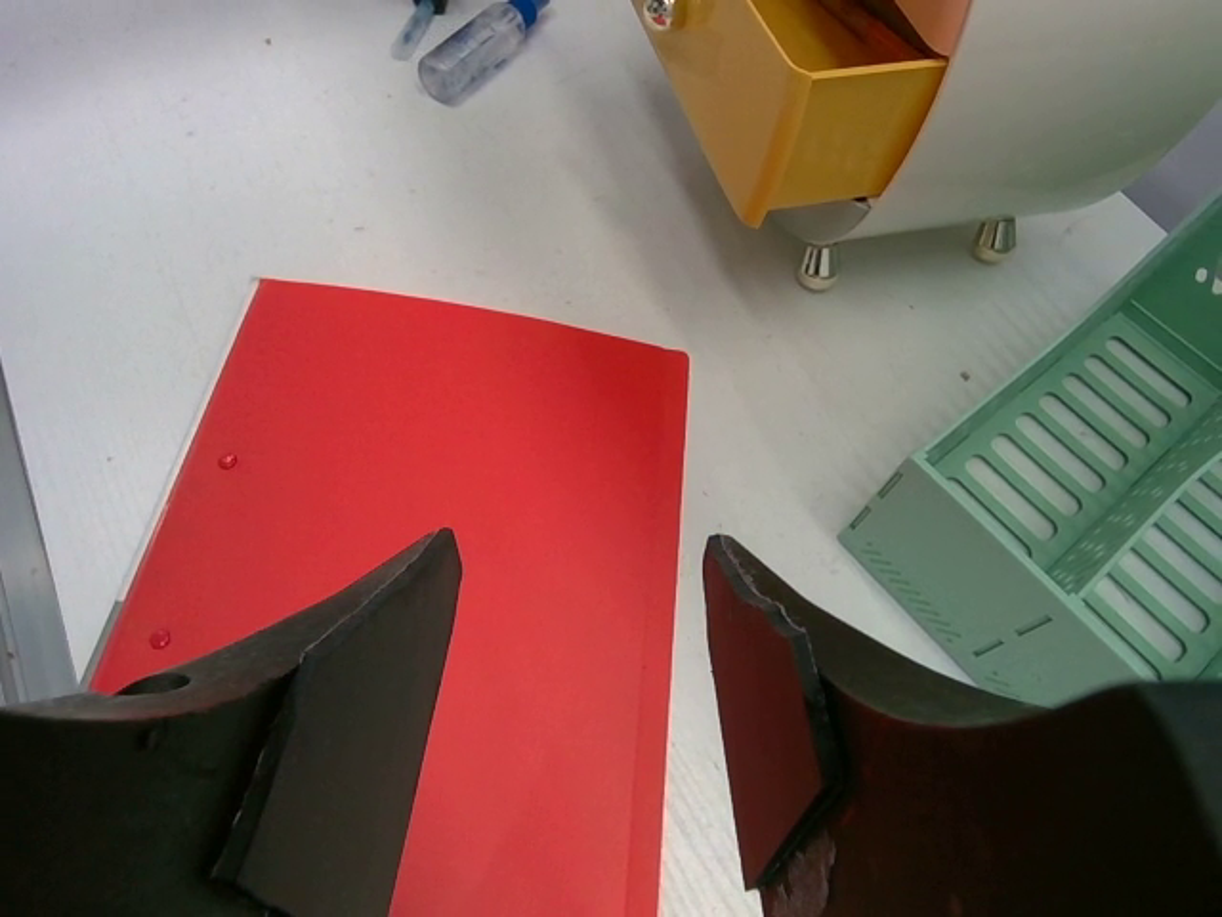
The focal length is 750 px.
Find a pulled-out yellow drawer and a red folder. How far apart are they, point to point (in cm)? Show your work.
Pulled-out yellow drawer: at (804, 119), depth ≈ 30.1 cm
Red folder: at (371, 421), depth ≈ 38.1 cm
Difference across the image ≈ 23.3 cm
Depth difference = 38.1 - 30.1 = 8.0 cm
Distance = sqrt(difference across the image^2 + depth difference^2) = sqrt(23.3^2 + 8.0^2) = 24.6 cm
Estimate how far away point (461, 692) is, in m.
0.325
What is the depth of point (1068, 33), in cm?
29.5
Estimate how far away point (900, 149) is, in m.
0.336
